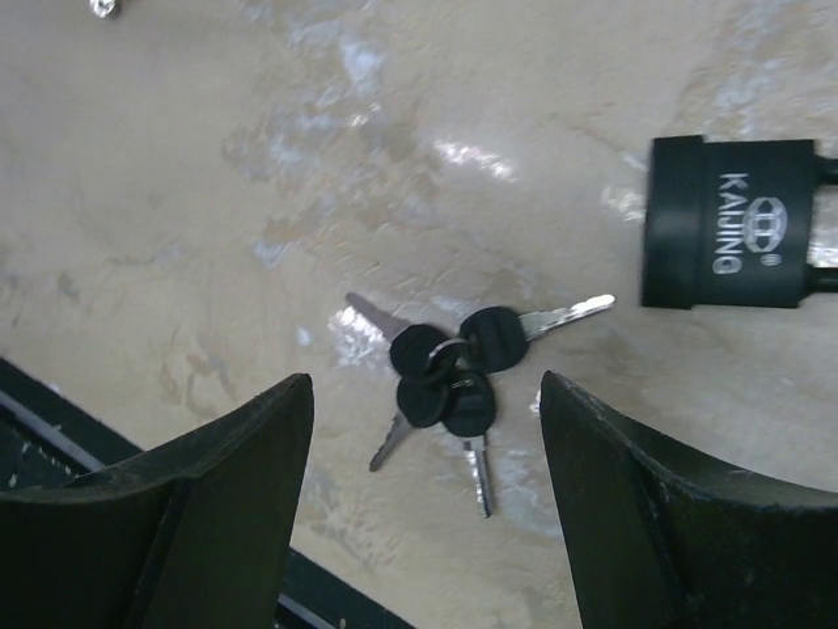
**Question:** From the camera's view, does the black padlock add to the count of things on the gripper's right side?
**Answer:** yes

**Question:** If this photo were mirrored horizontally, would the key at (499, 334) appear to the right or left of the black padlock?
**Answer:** right

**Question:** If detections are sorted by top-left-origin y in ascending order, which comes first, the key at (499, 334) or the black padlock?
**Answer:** the black padlock

